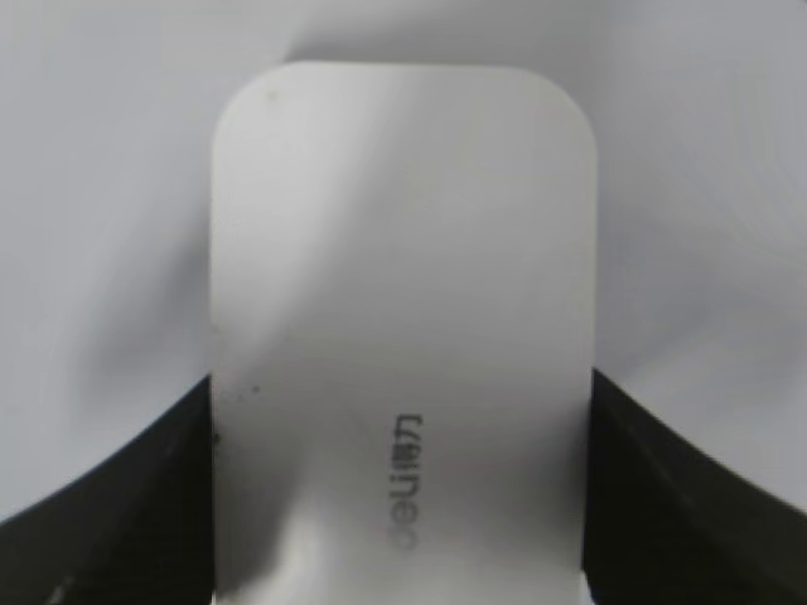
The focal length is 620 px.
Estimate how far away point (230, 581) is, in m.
0.097
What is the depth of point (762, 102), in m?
0.132
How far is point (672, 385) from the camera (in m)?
0.137
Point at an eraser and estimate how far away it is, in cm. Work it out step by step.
Location: (404, 252)
Opposite edges: (214, 333), (593, 333)
Size in pixels = 593 - 214 = 379 px
Physical size ≈ 5.9 cm
Distance from the camera = focal length * physical size / size in pixels = 620 * 5.9 / 379 = 9.7 cm
